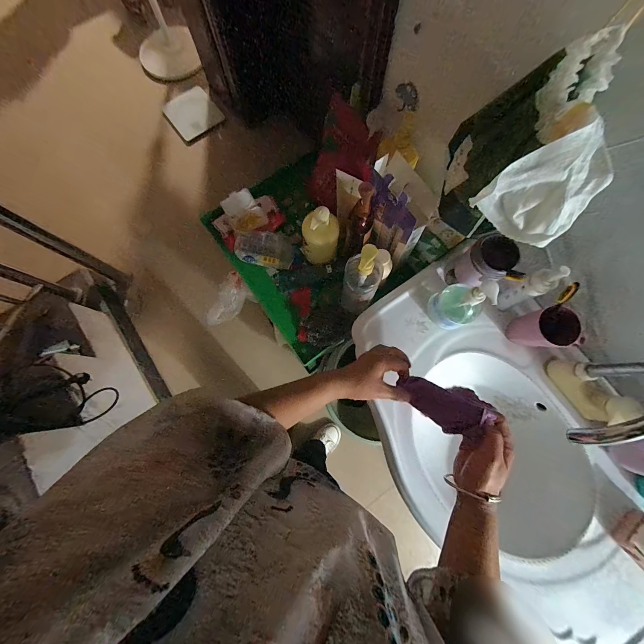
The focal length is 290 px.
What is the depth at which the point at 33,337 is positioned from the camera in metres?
1.084

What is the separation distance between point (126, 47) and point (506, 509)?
2959 mm

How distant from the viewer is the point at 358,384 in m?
0.430

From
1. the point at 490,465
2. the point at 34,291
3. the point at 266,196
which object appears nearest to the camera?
the point at 490,465

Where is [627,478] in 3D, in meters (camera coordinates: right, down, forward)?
(0.591, 0.303, 0.556)

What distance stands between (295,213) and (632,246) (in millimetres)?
679

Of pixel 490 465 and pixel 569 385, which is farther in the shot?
pixel 569 385

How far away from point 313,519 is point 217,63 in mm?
1923

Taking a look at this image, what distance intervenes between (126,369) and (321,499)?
1.155 m

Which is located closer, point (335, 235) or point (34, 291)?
point (335, 235)

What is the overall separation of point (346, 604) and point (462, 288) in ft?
1.727

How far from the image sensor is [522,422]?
651 millimetres

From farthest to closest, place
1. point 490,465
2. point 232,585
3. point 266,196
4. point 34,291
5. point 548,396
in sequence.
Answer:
point 34,291 → point 266,196 → point 548,396 → point 490,465 → point 232,585

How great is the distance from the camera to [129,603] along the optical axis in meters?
0.146

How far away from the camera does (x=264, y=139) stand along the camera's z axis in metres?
1.504

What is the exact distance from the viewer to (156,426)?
323 millimetres

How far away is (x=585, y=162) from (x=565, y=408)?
18.99 inches

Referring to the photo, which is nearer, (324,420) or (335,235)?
(335,235)

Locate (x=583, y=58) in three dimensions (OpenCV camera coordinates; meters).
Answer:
(0.278, -0.279, 0.305)

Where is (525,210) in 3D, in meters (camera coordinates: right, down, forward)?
(0.273, -0.149, 0.385)

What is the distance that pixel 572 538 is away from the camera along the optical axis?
0.545m

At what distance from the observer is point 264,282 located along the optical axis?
0.766 meters

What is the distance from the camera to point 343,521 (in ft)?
0.986
